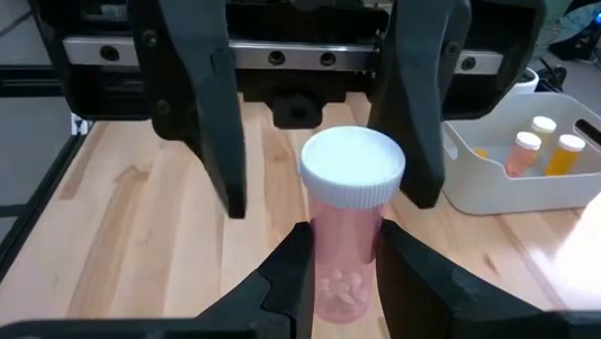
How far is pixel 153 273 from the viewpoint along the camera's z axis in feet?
1.091

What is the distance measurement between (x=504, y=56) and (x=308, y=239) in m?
0.118

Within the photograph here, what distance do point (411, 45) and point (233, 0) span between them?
2.62 inches

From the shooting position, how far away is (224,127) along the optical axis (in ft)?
0.278

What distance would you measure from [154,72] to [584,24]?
540 mm

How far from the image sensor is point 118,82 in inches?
5.95

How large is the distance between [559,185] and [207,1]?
40.3 cm

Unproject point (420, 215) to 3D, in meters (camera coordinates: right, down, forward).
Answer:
(0.132, 0.051, 0.396)

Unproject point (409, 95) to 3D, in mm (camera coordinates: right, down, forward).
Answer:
(29, -20, 98)

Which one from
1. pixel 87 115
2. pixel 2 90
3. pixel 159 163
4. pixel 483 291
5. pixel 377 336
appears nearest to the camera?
pixel 483 291

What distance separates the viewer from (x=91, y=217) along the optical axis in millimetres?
384

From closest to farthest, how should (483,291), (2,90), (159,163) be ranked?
(483,291)
(159,163)
(2,90)

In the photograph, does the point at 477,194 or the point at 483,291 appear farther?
the point at 477,194

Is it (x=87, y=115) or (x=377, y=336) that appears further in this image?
(x=377, y=336)

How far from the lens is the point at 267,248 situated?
35.8 centimetres

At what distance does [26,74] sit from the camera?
58.5 centimetres

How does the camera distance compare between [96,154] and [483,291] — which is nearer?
[483,291]

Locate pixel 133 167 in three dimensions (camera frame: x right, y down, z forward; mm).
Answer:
(-200, -2, 449)

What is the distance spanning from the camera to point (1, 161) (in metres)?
1.680

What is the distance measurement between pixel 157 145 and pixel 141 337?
18.97 inches

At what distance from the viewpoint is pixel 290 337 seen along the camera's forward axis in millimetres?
59

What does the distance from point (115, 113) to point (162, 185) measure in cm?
29.0

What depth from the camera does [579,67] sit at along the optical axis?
2774 mm
